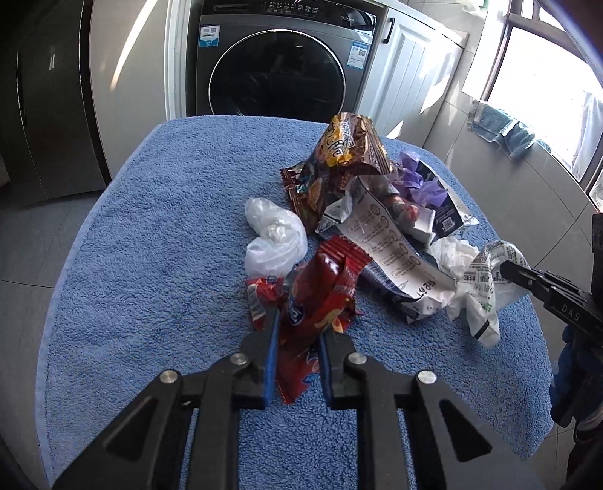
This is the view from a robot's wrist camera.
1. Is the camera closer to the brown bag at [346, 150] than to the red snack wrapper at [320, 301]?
No.
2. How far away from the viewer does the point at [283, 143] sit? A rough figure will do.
About 31 cm.
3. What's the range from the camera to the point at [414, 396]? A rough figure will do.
About 6 cm.
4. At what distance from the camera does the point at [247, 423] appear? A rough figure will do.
About 11 cm.
